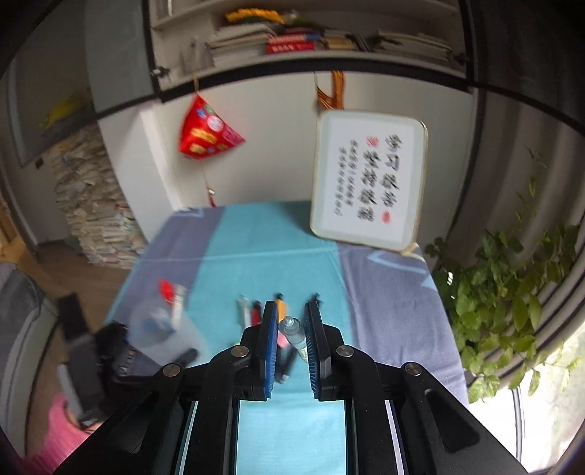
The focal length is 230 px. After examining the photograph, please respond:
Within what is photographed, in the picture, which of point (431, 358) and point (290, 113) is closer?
point (431, 358)

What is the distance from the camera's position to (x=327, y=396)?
0.07m

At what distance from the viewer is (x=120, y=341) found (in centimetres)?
19.9

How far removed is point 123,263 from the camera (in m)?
1.16

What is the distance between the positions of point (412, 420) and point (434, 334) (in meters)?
0.27

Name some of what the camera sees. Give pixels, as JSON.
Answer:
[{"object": "light blue pen", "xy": [294, 338]}, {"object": "plant", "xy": [512, 292]}]

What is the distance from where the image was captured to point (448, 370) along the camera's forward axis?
0.21 meters

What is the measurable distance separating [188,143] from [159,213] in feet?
1.30

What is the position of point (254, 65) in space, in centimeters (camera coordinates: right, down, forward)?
(-10.5, -53.0, 48.3)

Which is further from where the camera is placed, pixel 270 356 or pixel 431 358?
pixel 431 358

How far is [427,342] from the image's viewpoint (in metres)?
0.25

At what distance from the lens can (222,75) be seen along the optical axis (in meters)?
0.50

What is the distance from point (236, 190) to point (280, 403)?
0.68 metres

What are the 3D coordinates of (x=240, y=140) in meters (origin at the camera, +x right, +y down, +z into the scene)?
(-0.154, -0.330, 0.616)

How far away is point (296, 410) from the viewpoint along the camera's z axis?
0.21m

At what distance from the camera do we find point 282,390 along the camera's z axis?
22.8 cm

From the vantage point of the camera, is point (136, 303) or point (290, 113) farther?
point (290, 113)

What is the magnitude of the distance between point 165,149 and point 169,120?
114 mm
